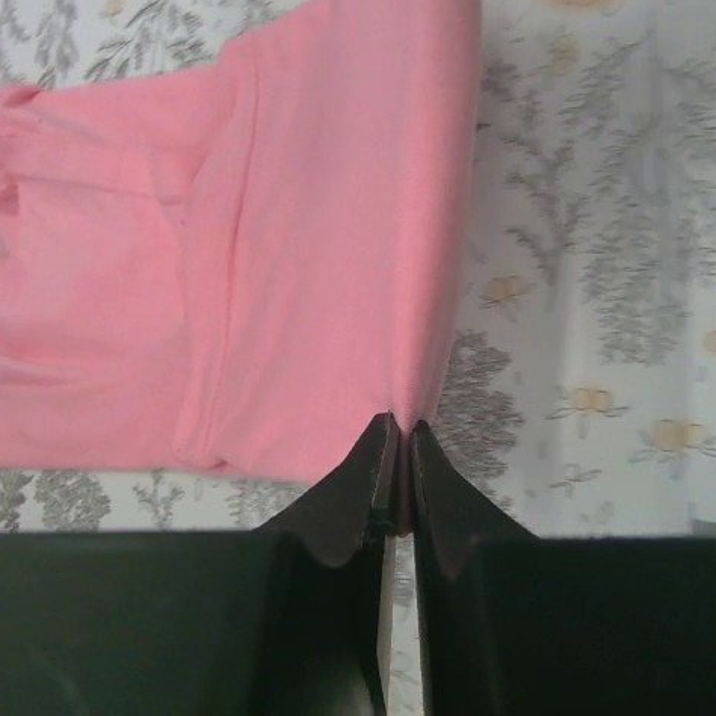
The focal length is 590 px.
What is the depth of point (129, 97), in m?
0.337
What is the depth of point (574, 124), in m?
0.261
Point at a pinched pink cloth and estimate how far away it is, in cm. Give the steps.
Pixel: (222, 243)
Edges: (201, 468), (220, 58)
Size in the image = sqrt((220 - 201)^2 + (468 - 58)^2) = 410 px
Real size: about 22.0 cm
Distance from the camera = focal length * real size / size in the image = 590 * 22.0 / 410 = 31.7 cm
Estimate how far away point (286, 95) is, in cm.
30.0
